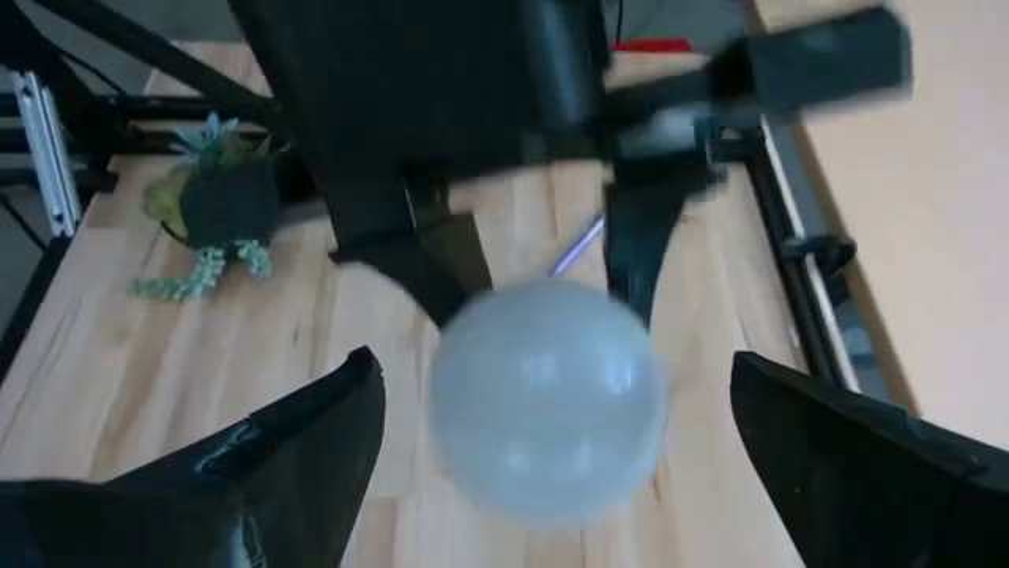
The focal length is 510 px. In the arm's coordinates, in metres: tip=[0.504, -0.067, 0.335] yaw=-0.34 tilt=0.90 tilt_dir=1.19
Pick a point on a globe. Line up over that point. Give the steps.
Globe: pixel (544, 401)
Spot straight below the gripper: (560, 374)
Gap right in the image ≈ -0.003 m
Gap up in the image ≈ -0.005 m
Image right, in the arm's axes = (cos(yaw), sin(yaw)) = (cos(-0.34), sin(-0.34)) = (0.943, -0.333)
Image up, in the arm's axes = (-sin(yaw), cos(yaw)) = (0.333, 0.943)
Move = gap right × image right + gap up × image up = -0.003 × (0.943, -0.333) + (-0.005) × (0.333, 0.943) = (-0.004, -0.004) m
New position = tip + move = (0.504, -0.067) + (-0.004, -0.004) = (0.500, -0.071) m
Distance to move = √((-0.004)² + (-0.004)²) = 0.006 m
Lined up before moving (within 0.02 m)? 0.006 < 0.02, so yes
